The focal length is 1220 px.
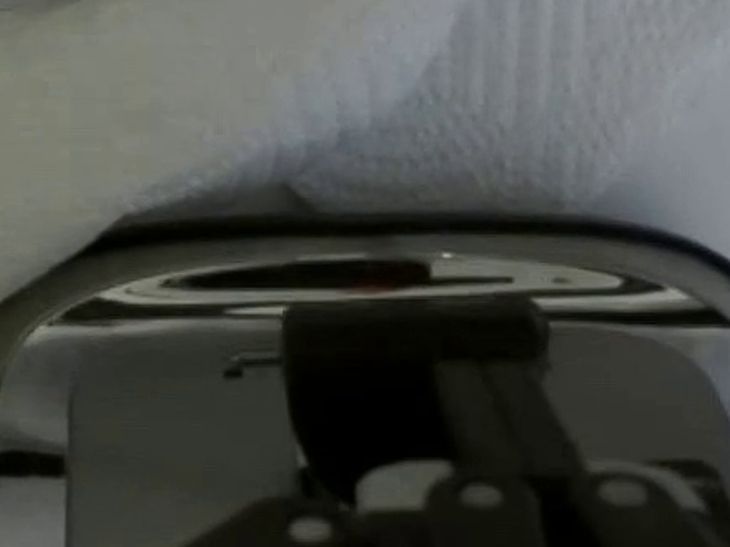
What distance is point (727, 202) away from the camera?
270 millimetres

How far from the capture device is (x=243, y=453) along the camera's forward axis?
0.650 ft

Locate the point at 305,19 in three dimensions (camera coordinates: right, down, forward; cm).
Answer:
(-1.2, -5.0, 23.9)

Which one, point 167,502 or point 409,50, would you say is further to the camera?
point 409,50

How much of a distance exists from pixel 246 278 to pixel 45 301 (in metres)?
0.039

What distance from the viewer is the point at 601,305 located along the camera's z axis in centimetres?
23.5

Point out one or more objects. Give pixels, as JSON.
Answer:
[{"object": "wide dark lever", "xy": [360, 335]}]

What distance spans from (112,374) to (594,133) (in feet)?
0.371

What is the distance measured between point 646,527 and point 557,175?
0.147 m

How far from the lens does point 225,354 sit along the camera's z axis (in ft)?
0.722

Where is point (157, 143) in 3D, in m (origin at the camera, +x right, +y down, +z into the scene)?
(-0.042, -0.026, 0.242)

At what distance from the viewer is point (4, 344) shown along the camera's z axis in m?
0.222

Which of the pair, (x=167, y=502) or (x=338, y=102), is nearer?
(x=167, y=502)

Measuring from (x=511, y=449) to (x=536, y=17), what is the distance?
129mm

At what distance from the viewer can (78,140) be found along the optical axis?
0.240 metres

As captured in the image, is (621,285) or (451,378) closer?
(451,378)

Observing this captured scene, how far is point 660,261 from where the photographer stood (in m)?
0.256

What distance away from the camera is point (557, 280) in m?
0.240
